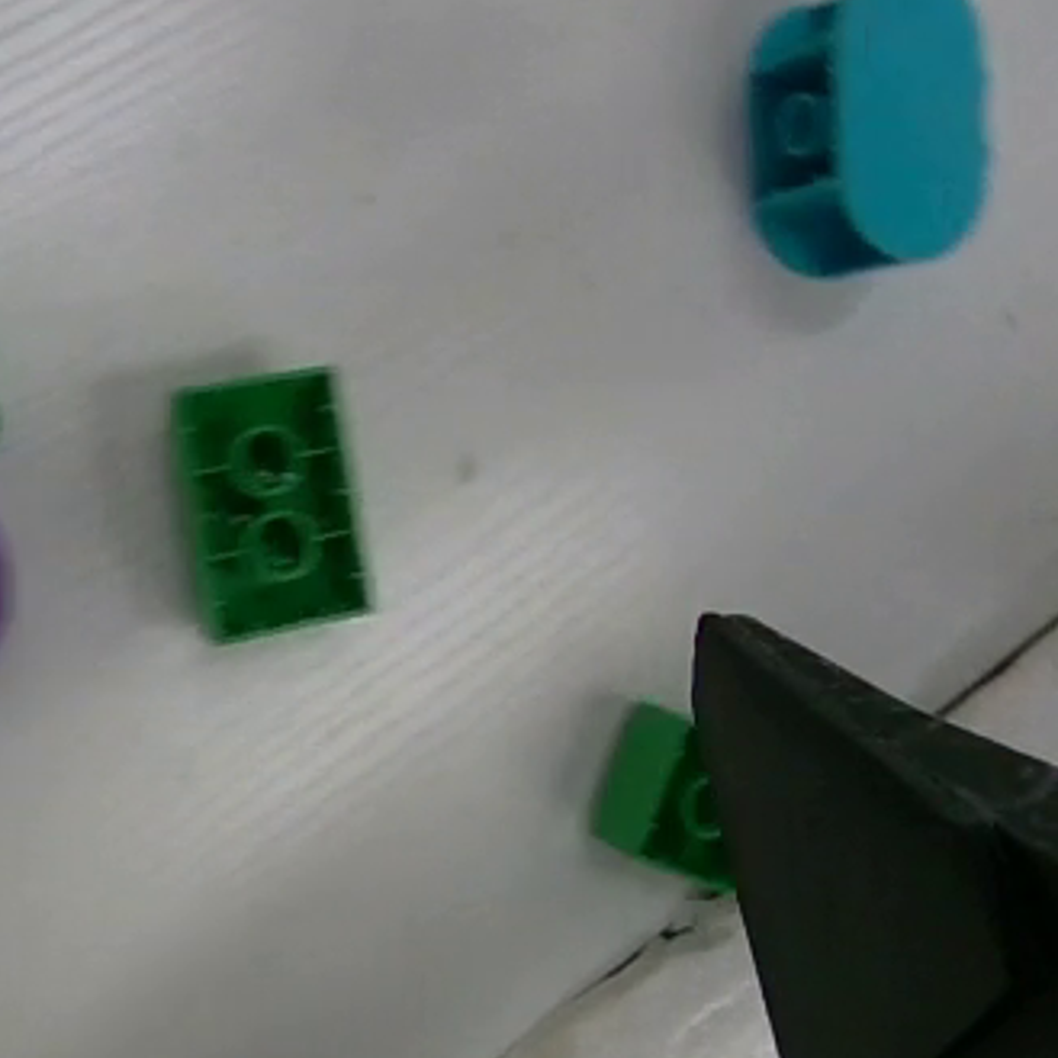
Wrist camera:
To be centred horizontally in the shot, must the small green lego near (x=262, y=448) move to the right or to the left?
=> right
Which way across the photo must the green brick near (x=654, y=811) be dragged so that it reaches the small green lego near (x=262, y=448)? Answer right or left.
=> left
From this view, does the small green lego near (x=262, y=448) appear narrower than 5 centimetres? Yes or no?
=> yes
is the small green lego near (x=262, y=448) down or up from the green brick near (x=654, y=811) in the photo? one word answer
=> up
